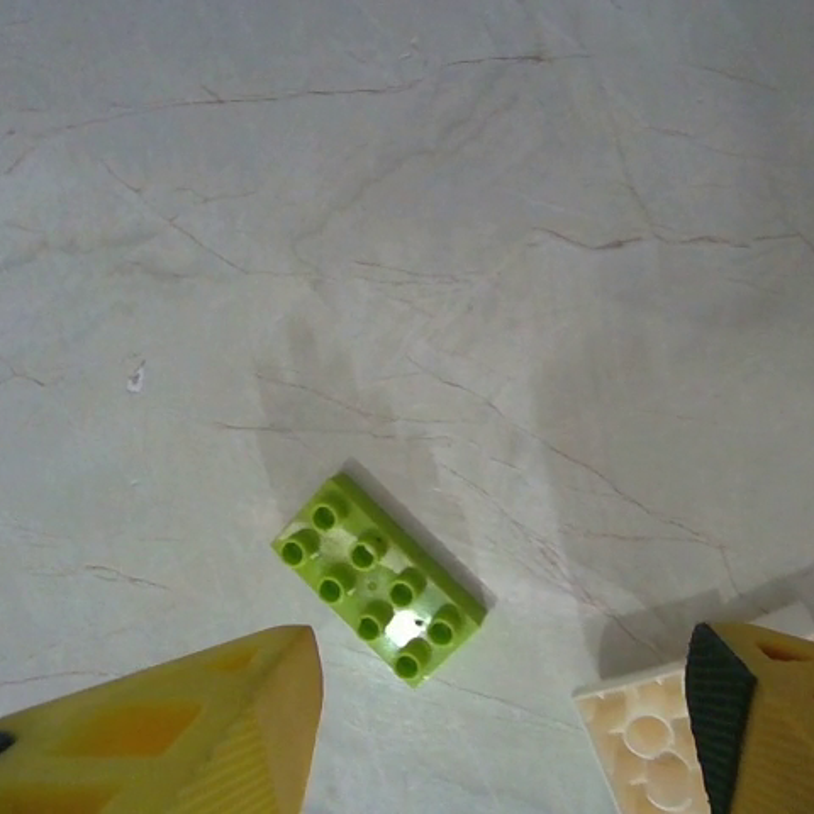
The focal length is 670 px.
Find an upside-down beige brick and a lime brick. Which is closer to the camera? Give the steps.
Upside-down beige brick: pixel (645, 740), depth ≈ 17.8 cm
Lime brick: pixel (379, 579), depth ≈ 20.0 cm
Comparison: 17.8 < 20.0
Closer: upside-down beige brick
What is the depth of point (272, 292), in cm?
20.3
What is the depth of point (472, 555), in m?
0.203
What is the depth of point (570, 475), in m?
0.193
